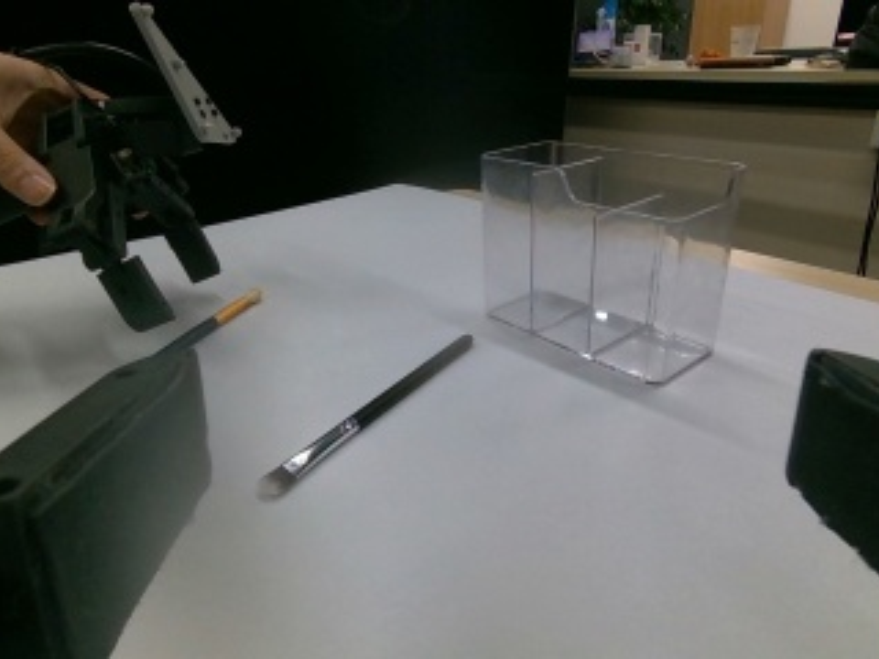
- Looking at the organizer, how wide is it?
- 130 mm
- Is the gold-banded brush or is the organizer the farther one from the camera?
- the gold-banded brush
